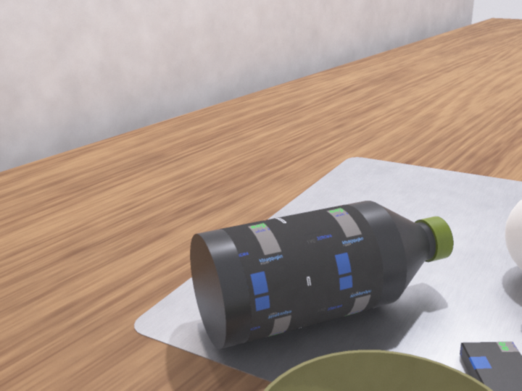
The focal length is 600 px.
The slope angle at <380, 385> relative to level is 51 degrees.
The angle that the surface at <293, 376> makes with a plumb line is 17 degrees.
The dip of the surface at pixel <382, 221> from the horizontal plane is 28 degrees.
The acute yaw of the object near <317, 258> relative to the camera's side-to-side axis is 22 degrees.
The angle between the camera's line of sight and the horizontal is 23 degrees.
